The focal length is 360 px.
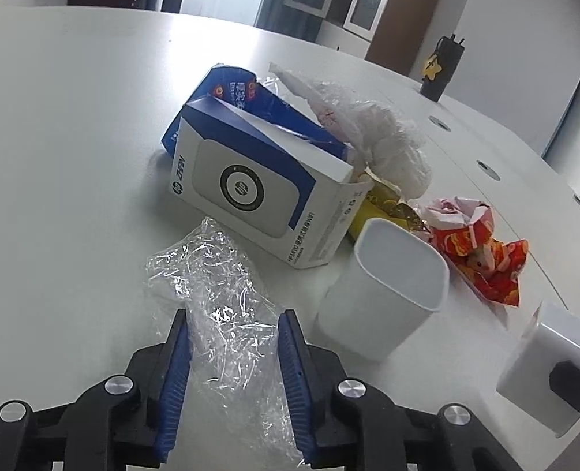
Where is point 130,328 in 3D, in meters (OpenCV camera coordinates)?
(-0.083, 0.050, 0.168)

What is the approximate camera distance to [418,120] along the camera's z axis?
2.359 ft

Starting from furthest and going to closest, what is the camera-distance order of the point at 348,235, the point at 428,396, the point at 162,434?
the point at 348,235
the point at 428,396
the point at 162,434

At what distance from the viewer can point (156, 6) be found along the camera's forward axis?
251.3 cm

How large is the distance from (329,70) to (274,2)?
2.57 m

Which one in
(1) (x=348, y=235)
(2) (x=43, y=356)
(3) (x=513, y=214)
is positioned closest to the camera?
(2) (x=43, y=356)

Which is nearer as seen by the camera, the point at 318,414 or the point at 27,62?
the point at 318,414

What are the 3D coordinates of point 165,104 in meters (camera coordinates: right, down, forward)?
(-0.140, -0.153, 0.371)

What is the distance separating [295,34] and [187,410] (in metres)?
3.40

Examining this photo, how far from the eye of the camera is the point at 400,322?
0.623 feet

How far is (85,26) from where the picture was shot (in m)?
0.55

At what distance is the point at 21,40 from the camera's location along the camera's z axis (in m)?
0.43

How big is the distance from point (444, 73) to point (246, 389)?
1.12 metres

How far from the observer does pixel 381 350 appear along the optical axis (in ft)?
0.67

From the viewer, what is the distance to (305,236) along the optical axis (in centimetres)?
23.7

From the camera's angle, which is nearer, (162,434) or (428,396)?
(162,434)

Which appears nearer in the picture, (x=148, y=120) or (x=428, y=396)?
(x=428, y=396)

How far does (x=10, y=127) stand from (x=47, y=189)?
0.12 meters

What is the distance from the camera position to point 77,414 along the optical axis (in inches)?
2.29

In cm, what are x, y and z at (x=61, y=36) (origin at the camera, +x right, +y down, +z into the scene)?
(-40.7, -37.7, 47.9)

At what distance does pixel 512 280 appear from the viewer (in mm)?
299

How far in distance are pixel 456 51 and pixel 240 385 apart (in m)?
1.14

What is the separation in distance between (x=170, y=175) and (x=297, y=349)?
217 millimetres
